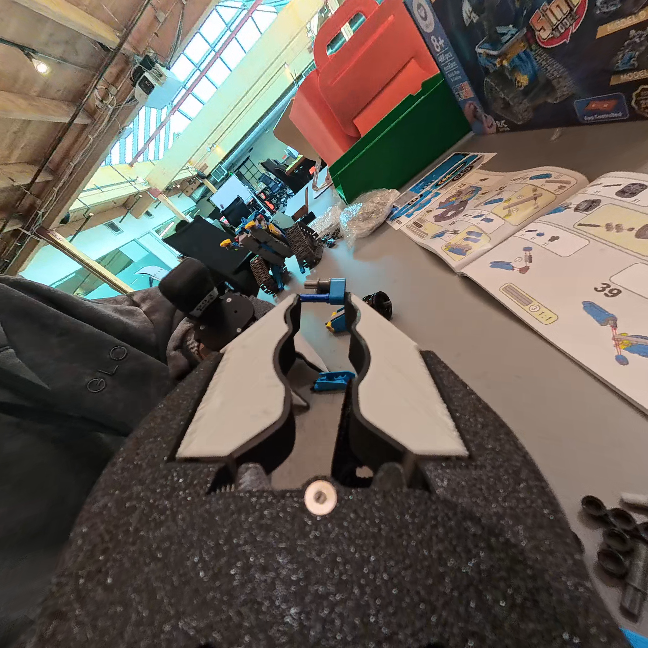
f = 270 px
measured depth of the point at <48, 476> (centimeters) ... 27.1
relative depth the point at <420, 176> wrt the point at <561, 117> (centimeters) ... 21.8
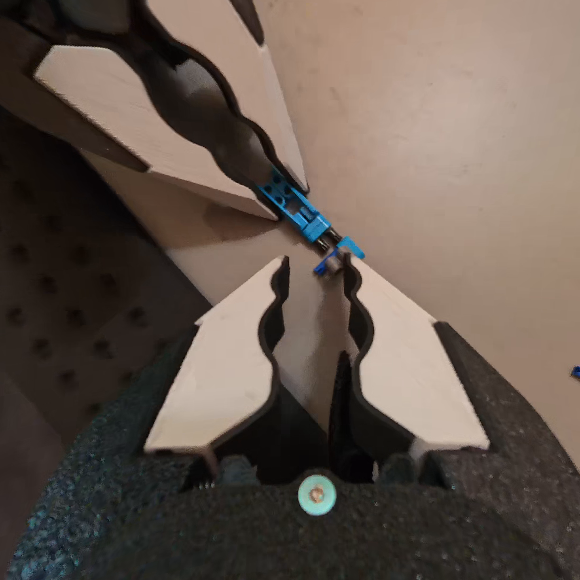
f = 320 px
measured depth of the point at <502, 360> (centimeters) ... 15.9
relative depth the point at <362, 128> wrt the point at <445, 429> (centimeters) ... 10.9
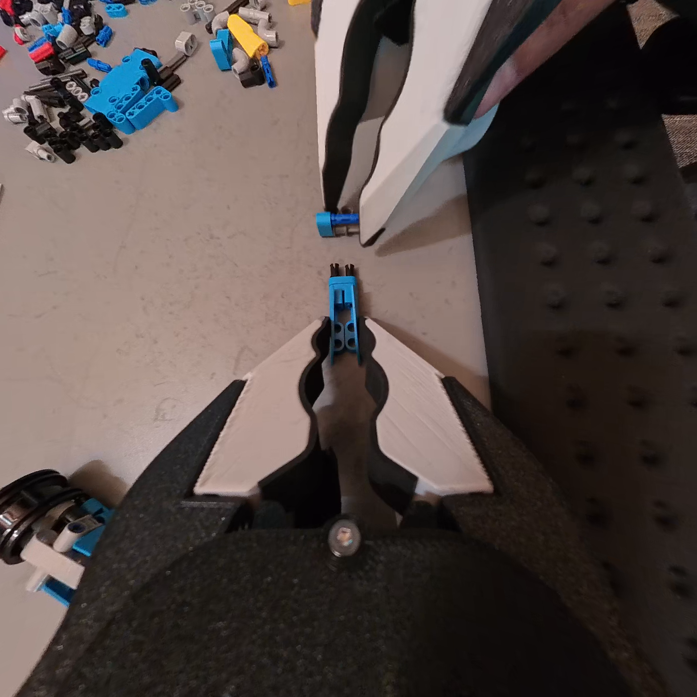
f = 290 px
measured depth of the point at <45, 259> (centimeters) ... 17.9
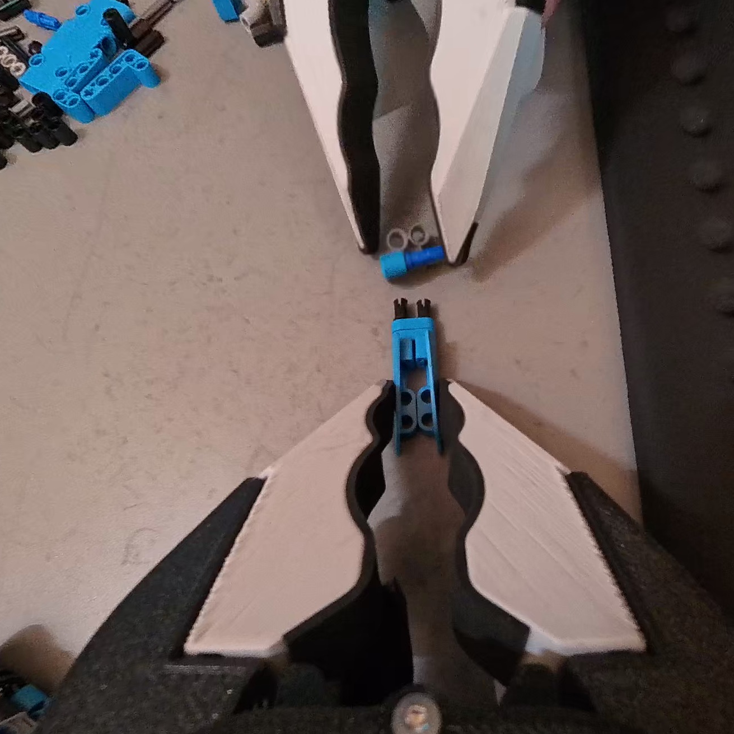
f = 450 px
measured depth of the point at <1, 298> (centimeters) ... 20.9
